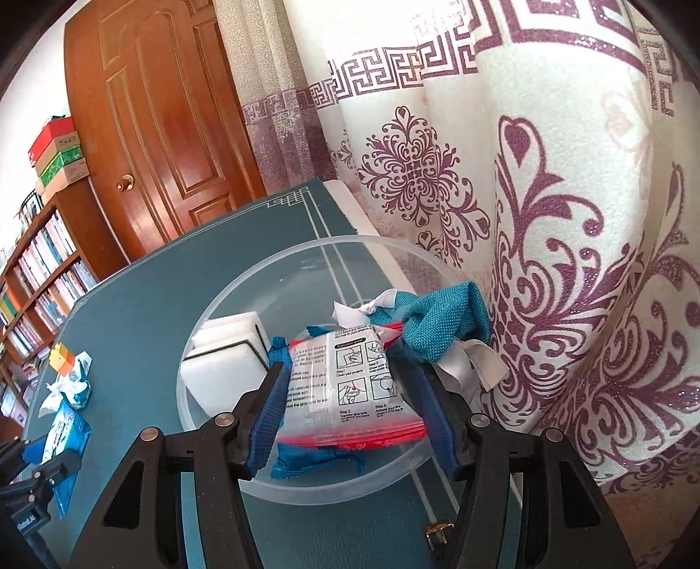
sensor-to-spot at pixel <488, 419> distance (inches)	2.8
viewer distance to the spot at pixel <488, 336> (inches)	4.4
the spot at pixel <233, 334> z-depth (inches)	6.8
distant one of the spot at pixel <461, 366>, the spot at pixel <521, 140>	spot at pixel <461, 366>
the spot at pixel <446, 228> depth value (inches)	7.7
